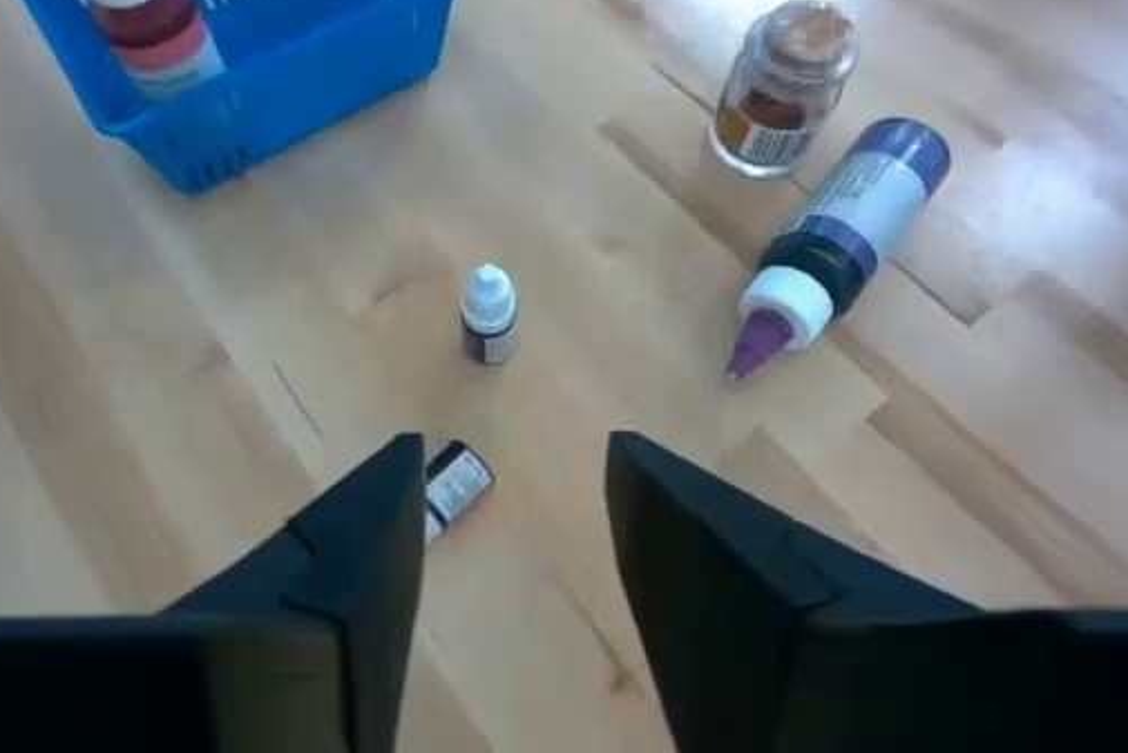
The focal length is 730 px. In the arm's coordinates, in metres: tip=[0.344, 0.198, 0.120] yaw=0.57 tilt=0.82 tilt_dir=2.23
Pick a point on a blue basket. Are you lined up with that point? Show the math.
Blue basket: at (356, 14)
Going straight down, the gripper lands at: (537, 594)
Gap right in the picture ≈ -0.057 m
Gap up in the picture ≈ 0.195 m
Picture right, in the arm's axes = (cos(yaw), sin(yaw)) = (cos(0.57), sin(0.57)) = (0.842, 0.540)
Picture up, in the arm's axes = (-sin(yaw), cos(yaw)) = (-0.540, 0.842)
Move = gap right · picture right + gap up · picture up = -0.057 · (0.842, 0.540) + 0.195 · (-0.540, 0.842) = (-0.153, 0.133) m
Target = tip + move = (0.344, 0.198) + (-0.153, 0.133) = (0.191, 0.331) m
Distance to move = √((-0.153)² + 0.133²) = 0.203 m
Lined up (within 0.02 m)? 0.203 ≥ 0.02, so no
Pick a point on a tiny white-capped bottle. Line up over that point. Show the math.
Tiny white-capped bottle: at (490, 293)
Going straight down, the gripper lands at: (537, 594)
Gap right in the picture ≈ -0.010 m
Gap up in the picture ≈ 0.085 m
Picture right, in the arm's axes = (cos(yaw), sin(yaw)) = (cos(0.57), sin(0.57)) = (0.842, 0.540)
Picture up, in the arm's axes = (-sin(yaw), cos(yaw)) = (-0.540, 0.842)
Move = gap right · picture right + gap up · picture up = -0.010 · (0.842, 0.540) + 0.085 · (-0.540, 0.842) = (-0.054, 0.066) m
Target = tip + move = (0.344, 0.198) + (-0.054, 0.066) = (0.290, 0.264) m
Distance to move = √((-0.054)² + 0.066²) = 0.085 m
Already lined up (within 0.02 m)? 0.085 ≥ 0.02, so no
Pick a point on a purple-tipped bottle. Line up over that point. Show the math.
Purple-tipped bottle: at (832, 249)
Going straight down, the gripper lands at: (537, 594)
Gap right in the picture ≈ 0.103 m
Gap up in the picture ≈ 0.105 m
Picture right, in the arm's axes = (cos(yaw), sin(yaw)) = (cos(0.57), sin(0.57)) = (0.842, 0.540)
Picture up, in the arm's axes = (-sin(yaw), cos(yaw)) = (-0.540, 0.842)
Move = gap right · picture right + gap up · picture up = 0.103 · (0.842, 0.540) + 0.105 · (-0.540, 0.842) = (0.030, 0.144) m
Target = tip + move = (0.344, 0.198) + (0.030, 0.144) = (0.374, 0.342) m
Distance to move = √(0.030² + 0.144²) = 0.147 m
Already lined up (within 0.02 m)? 0.147 ≥ 0.02, so no
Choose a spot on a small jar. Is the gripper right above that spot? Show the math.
Small jar: at (796, 59)
Going straight down, the gripper lands at: (537, 594)
Gap right in the picture ≈ 0.097 m
Gap up in the picture ≈ 0.168 m
Picture right, in the arm's axes = (cos(yaw), sin(yaw)) = (cos(0.57), sin(0.57)) = (0.842, 0.540)
Picture up, in the arm's axes = (-sin(yaw), cos(yaw)) = (-0.540, 0.842)
Move = gap right · picture right + gap up · picture up = 0.097 · (0.842, 0.540) + 0.168 · (-0.540, 0.842) = (-0.009, 0.194) m
Target = tip + move = (0.344, 0.198) + (-0.009, 0.194) = (0.335, 0.392) m
Distance to move = √((-0.009)² + 0.194²) = 0.194 m
Lined up (within 0.02 m)? 0.194 ≥ 0.02, so no
